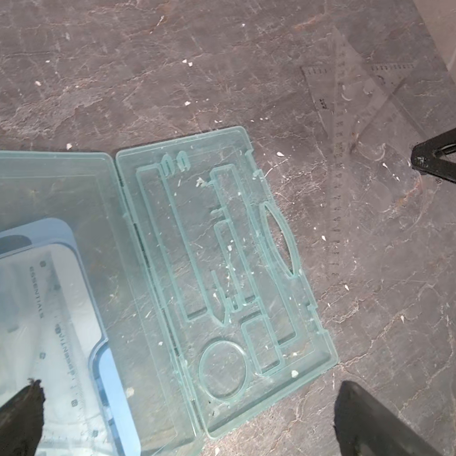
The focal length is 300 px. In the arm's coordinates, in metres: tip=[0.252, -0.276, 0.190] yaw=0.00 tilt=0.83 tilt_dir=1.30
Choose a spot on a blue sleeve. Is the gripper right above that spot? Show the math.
Blue sleeve: at (114, 396)
Going straight down, the gripper lands at: (132, 366)
Gap right in the image ≈ -0.013 m
Gap up in the image ≈ -0.020 m
Image right, in the arm's axes = (cos(yaw), sin(yaw)) = (cos(0.00), sin(0.00)) = (1.000, 0.000)
Image up, in the arm's axes = (-sin(yaw), cos(yaw)) = (0.000, 1.000)
Move = gap right * image right + gap up * image up = -0.013 * (1.000, 0.000) + (-0.020) * (0.000, 1.000) = (-0.013, -0.020) m
Goal = tip + move = (0.252, -0.276) + (-0.013, -0.020) = (0.239, -0.296) m
Length of the move = sqrt((-0.013)^2 + (-0.020)^2) = 0.024 m
Lined up (within 0.02 m)? 0.024 >= 0.02, so no
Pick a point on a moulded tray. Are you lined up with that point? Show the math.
Moulded tray: at (226, 258)
Going straight down, the gripper lands at: (132, 366)
Gap right in the image ≈ 0.089 m
Gap up in the image ≈ 0.094 m
Image right, in the arm's axes = (cos(yaw), sin(yaw)) = (cos(0.00), sin(0.00)) = (1.000, 0.000)
Image up, in the arm's axes = (-sin(yaw), cos(yaw)) = (0.000, 1.000)
Move = gap right * image right + gap up * image up = 0.089 * (1.000, 0.000) + 0.094 * (0.000, 1.000) = (0.089, 0.094) m
Goal = tip + move = (0.252, -0.276) + (0.089, 0.094) = (0.341, -0.182) m
Length of the move = sqrt(0.089^2 + 0.094^2) = 0.129 m
Lined up (within 0.02 m)? 0.129 >= 0.02, so no
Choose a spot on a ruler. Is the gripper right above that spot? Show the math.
Ruler: at (361, 118)
Going straight down, the gripper lands at: (132, 366)
Gap right in the image ≈ 0.293 m
Gap up in the image ≈ 0.292 m
Image right, in the arm's axes = (cos(yaw), sin(yaw)) = (cos(0.00), sin(0.00)) = (1.000, 0.000)
Image up, in the arm's axes = (-sin(yaw), cos(yaw)) = (0.000, 1.000)
Move = gap right * image right + gap up * image up = 0.293 * (1.000, 0.000) + 0.292 * (0.000, 1.000) = (0.293, 0.292) m
Goal = tip + move = (0.252, -0.276) + (0.293, 0.292) = (0.545, 0.016) m
Length of the move = sqrt(0.293^2 + 0.292^2) = 0.414 m
Lined up (within 0.02 m)? 0.414 >= 0.02, so no
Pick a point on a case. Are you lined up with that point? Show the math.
Case: at (4, 187)
Going straight down, the gripper lands at: (132, 366)
Gap right in the image ≈ -0.120 m
Gap up in the image ≈ 0.139 m
Image right, in the arm's axes = (cos(yaw), sin(yaw)) = (cos(0.00), sin(0.00)) = (1.000, 0.000)
Image up, in the arm's axes = (-sin(yaw), cos(yaw)) = (0.000, 1.000)
Move = gap right * image right + gap up * image up = -0.120 * (1.000, 0.000) + 0.139 * (0.000, 1.000) = (-0.120, 0.139) m
Goal = tip + move = (0.252, -0.276) + (-0.120, 0.139) = (0.132, -0.137) m
Length of the move = sqrt((-0.120)^2 + 0.139^2) = 0.184 m
Lined up (within 0.02 m)? 0.184 >= 0.02, so no
